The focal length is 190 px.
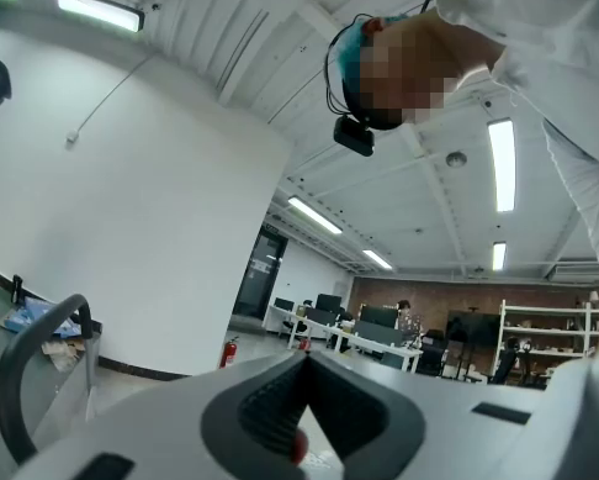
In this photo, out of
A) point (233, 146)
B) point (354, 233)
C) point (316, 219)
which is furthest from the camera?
point (354, 233)

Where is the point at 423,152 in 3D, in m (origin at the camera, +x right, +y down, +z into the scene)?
(1.192, -0.889, 1.549)

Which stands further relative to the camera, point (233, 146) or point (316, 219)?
point (316, 219)

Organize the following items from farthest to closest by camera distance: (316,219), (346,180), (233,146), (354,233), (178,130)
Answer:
(354,233)
(316,219)
(346,180)
(233,146)
(178,130)

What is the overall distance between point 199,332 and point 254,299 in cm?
314.3

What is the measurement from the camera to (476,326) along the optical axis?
2.968 metres

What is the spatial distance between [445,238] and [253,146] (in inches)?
141.43

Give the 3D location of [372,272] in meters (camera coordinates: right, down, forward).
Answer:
(2.173, 0.929, 5.201)

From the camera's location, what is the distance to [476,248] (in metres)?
2.832

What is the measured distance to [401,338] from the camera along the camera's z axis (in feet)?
6.518

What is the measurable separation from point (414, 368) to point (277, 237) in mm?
4191

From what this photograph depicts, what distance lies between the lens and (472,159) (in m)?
1.506

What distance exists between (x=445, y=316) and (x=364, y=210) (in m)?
3.479

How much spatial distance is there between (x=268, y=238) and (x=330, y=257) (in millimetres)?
1871

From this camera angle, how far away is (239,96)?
1.813 metres

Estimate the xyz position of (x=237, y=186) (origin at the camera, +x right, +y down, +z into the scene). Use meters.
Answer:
(-0.608, -0.525, 1.778)

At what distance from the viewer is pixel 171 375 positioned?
118.4cm

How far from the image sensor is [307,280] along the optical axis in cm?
527.8

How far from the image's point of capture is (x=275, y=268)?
4.879 m

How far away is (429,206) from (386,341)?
82.09 inches

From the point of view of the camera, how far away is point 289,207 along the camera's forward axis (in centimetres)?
366.2

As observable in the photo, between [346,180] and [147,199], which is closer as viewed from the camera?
[147,199]

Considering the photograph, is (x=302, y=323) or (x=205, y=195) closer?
(x=205, y=195)
